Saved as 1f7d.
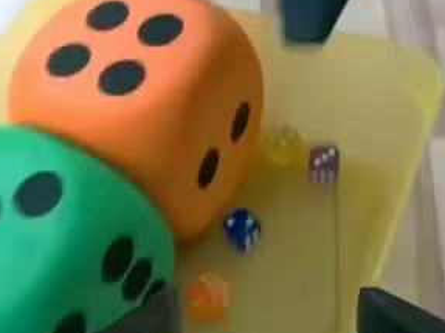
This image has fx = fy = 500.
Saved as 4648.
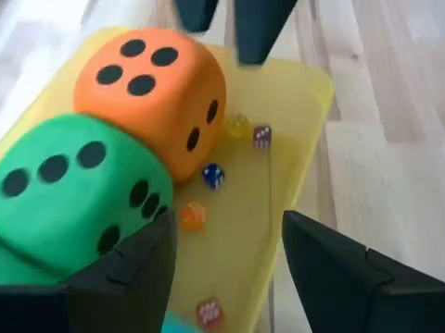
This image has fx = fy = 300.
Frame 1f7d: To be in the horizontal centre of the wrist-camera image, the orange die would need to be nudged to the right.
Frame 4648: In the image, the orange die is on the left.
